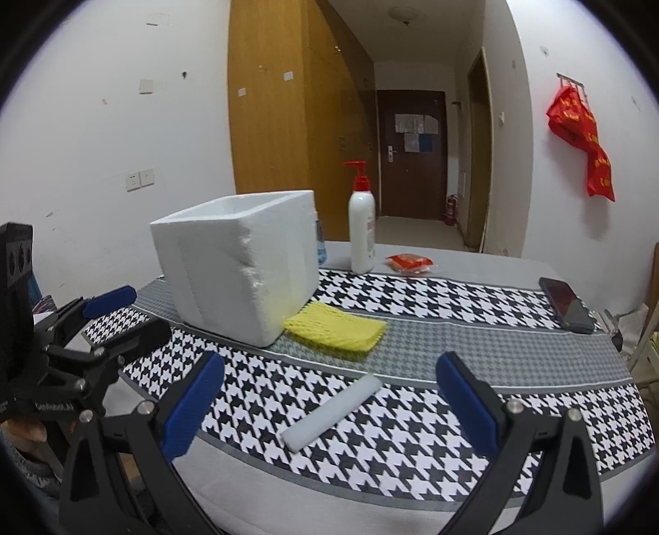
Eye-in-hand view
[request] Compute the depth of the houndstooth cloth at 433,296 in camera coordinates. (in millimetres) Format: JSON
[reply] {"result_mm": 364}
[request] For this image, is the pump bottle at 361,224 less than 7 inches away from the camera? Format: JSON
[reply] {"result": false}
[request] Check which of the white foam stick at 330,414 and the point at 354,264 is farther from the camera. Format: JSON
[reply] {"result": "point at 354,264"}
